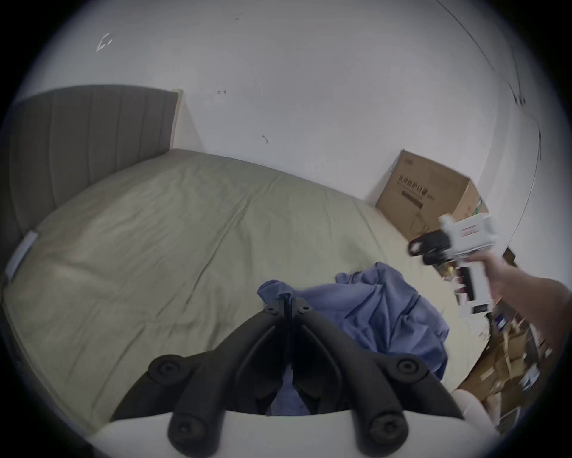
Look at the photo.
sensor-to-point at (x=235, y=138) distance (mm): 882
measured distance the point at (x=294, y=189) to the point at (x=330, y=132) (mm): 488
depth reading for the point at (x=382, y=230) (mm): 763
